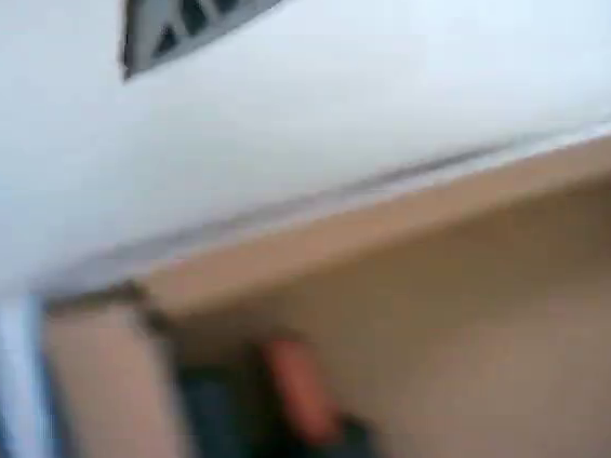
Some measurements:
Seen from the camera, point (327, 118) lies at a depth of 10.9 centimetres.
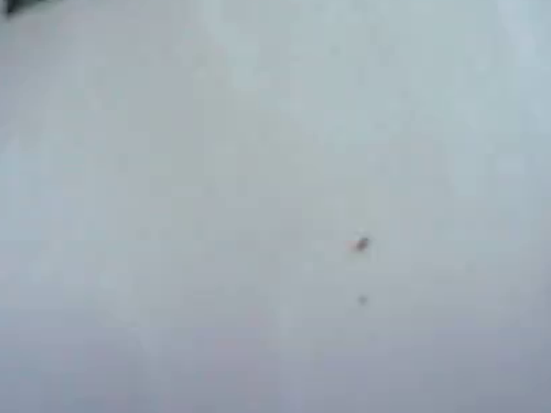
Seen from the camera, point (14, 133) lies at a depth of 7.9 centimetres.
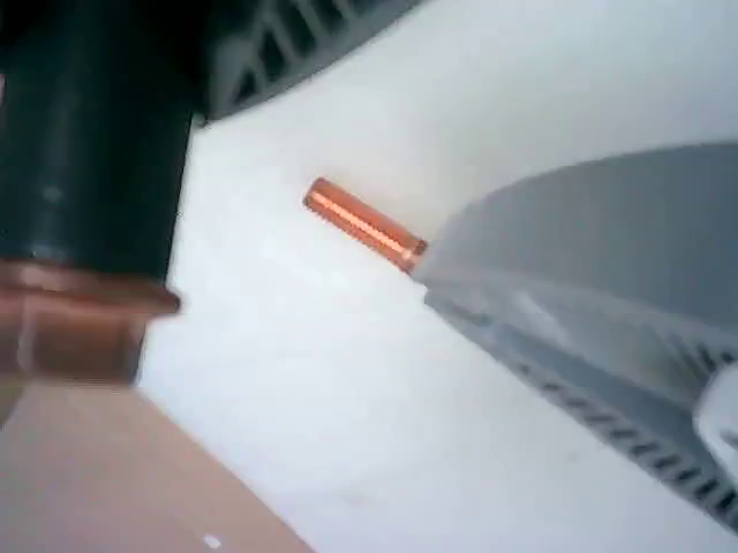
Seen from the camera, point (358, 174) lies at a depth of 17.1 centimetres.
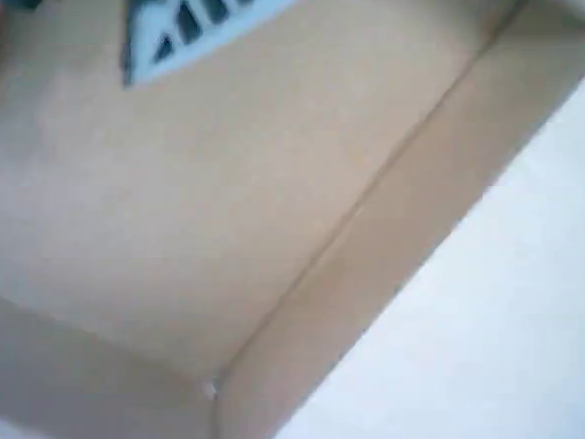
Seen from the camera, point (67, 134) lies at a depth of 11.9 centimetres.
